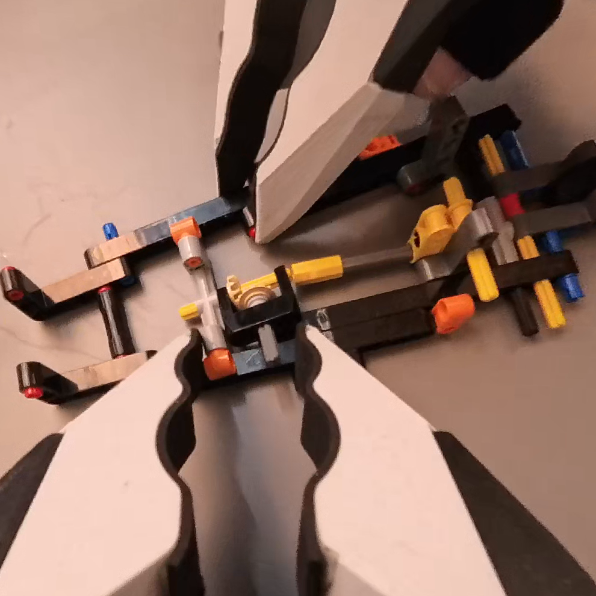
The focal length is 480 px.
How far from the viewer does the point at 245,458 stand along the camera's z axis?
14.6cm

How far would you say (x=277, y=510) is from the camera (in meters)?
0.139

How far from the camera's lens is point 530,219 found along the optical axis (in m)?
0.171

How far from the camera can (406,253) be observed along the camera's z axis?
17.2 centimetres

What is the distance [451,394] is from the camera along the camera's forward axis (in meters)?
0.156

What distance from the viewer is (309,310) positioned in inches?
6.26

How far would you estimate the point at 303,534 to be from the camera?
0.231ft

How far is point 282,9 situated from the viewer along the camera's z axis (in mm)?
154

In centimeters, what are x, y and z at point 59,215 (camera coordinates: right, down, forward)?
(-9.2, -2.9, 18.6)

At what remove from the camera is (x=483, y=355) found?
162 millimetres
